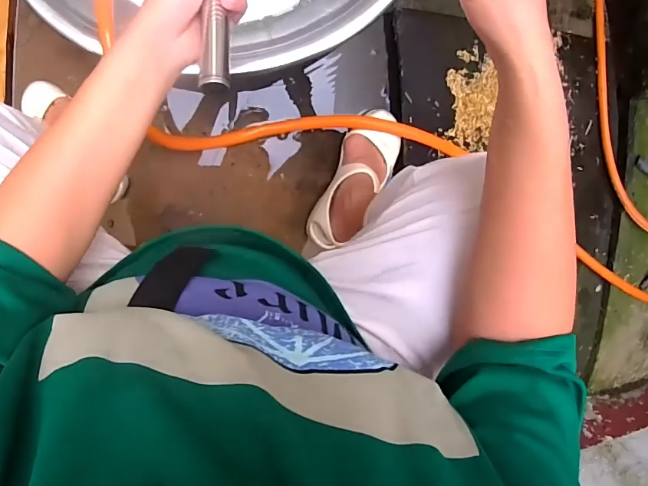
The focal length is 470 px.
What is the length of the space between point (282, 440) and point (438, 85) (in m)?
0.719

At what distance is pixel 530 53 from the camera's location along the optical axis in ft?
0.785

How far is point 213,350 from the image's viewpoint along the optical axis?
0.233m

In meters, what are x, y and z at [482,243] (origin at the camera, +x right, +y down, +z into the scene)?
(0.113, 0.001, 0.322)

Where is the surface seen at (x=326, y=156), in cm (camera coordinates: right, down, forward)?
(0.7, -15.0, 81.4)

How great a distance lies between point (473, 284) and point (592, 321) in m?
0.888

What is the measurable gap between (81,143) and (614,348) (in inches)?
46.96

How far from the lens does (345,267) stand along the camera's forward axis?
0.434 m

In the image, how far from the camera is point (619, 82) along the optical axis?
839mm

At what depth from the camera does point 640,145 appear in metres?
0.861

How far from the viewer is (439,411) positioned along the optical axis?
0.271 meters

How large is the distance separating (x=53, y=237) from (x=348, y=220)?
0.476 meters

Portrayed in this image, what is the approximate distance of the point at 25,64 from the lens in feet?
2.184

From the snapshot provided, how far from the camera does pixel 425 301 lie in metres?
0.391

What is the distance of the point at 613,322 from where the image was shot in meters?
0.985

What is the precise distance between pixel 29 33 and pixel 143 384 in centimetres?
75.6

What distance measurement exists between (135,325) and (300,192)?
60.7cm

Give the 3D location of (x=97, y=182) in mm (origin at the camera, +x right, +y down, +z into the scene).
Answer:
(-160, -43, 308)
